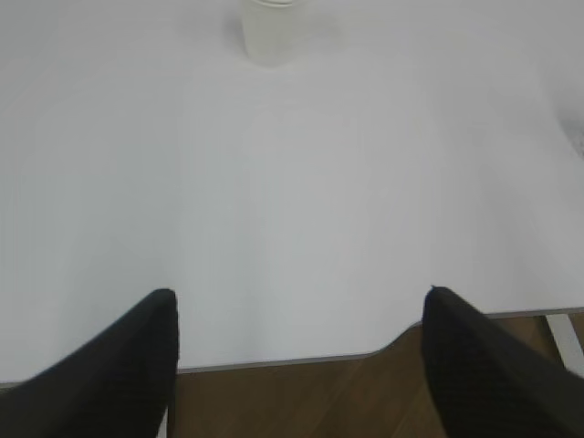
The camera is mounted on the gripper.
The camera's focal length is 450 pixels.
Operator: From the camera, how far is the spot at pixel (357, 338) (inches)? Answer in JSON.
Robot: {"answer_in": 13.9}
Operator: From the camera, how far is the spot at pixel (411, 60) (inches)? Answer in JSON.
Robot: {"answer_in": 21.2}
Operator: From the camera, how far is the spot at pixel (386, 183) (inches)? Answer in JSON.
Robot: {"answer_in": 17.2}
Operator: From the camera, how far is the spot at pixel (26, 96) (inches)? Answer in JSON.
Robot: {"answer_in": 17.4}
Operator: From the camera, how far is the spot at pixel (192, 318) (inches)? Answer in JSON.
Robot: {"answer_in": 13.7}
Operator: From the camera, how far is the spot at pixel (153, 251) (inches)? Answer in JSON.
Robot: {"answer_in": 14.7}
